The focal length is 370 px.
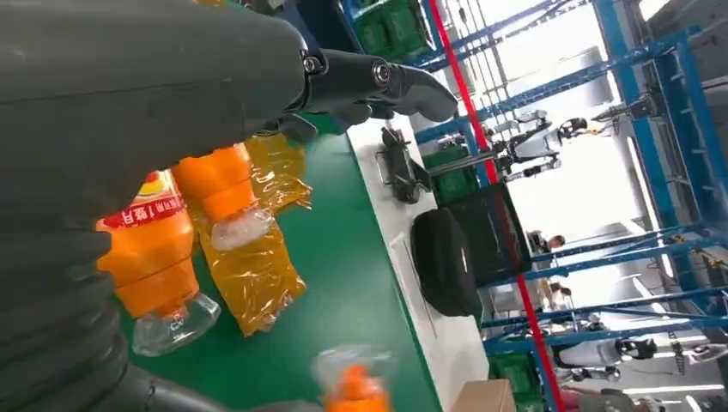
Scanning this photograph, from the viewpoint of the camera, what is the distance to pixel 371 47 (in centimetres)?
234.2

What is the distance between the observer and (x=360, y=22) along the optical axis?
229.6cm
